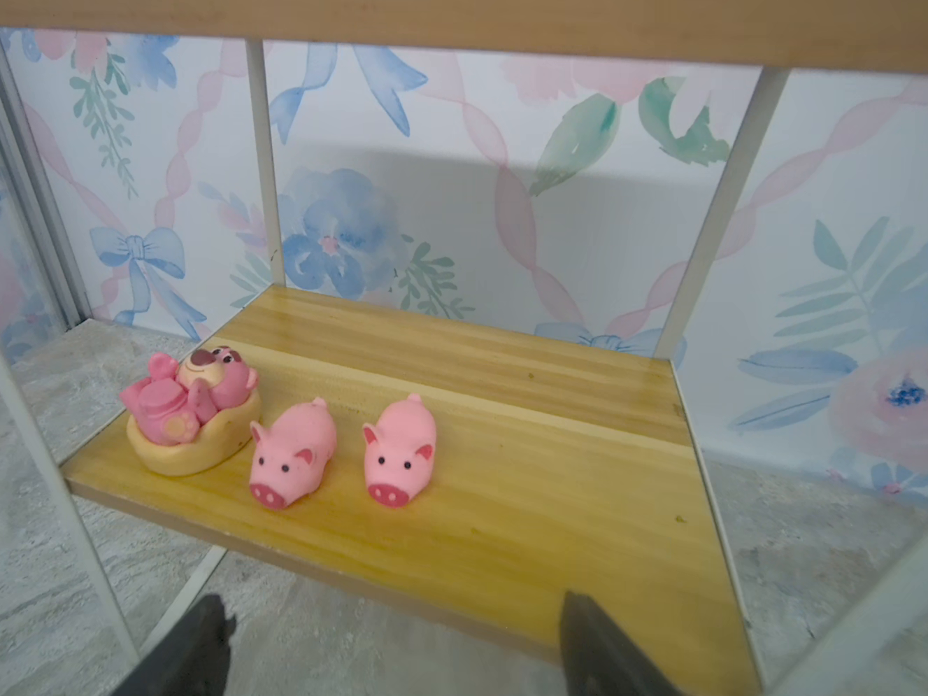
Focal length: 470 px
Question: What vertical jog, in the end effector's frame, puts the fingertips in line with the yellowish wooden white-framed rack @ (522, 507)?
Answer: Go 2.5 in down.

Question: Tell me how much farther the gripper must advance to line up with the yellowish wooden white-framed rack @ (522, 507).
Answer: Looks like 3.8 in.

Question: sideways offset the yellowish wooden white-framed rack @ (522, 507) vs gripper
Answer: Close to 2.1 in to the right.

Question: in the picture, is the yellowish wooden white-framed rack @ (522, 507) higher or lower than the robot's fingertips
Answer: In the picture, the yellowish wooden white-framed rack @ (522, 507) appears higher than the robot's fingertips.

